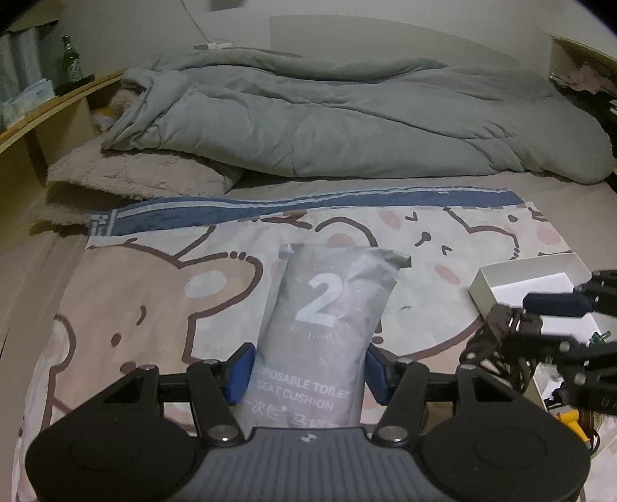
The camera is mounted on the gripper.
How far back from the lens is pixel x=151, y=421? Round it. -> 6 cm
How far back from the lens is pixel x=327, y=180? Round it. -> 62 cm
How far back from the lens is pixel x=392, y=55? Round it. -> 78 cm
How far back from the lens is pixel x=446, y=391? Round it. -> 8 cm
How far back from the lens is pixel x=343, y=152? Round it. -> 58 cm
